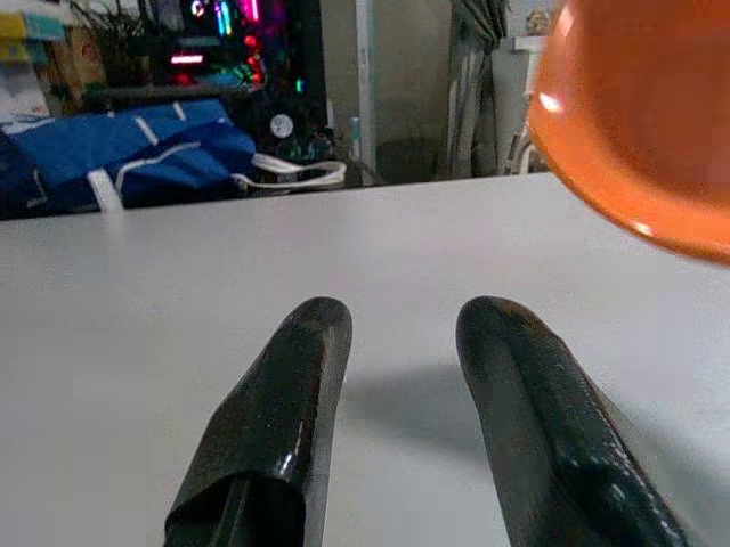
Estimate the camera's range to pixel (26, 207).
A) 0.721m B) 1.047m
A)
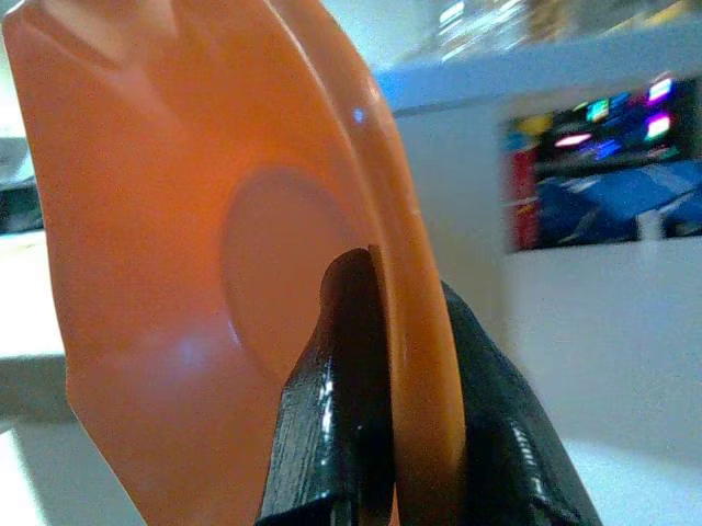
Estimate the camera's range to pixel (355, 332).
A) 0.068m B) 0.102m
A)
